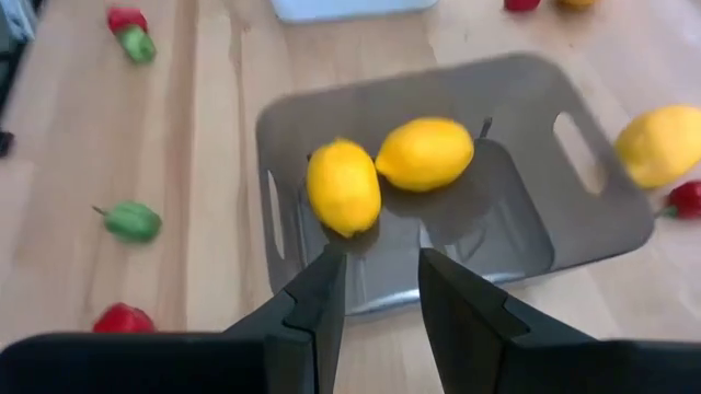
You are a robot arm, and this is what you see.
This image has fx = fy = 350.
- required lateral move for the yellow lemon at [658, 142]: Right
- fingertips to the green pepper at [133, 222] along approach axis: 5.5 in
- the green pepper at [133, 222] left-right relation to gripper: Left
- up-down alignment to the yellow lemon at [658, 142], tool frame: Up: 0.3 in
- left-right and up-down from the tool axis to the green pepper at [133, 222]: Left: 6.8 in; down: 2.1 in
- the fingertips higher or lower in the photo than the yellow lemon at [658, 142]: Lower
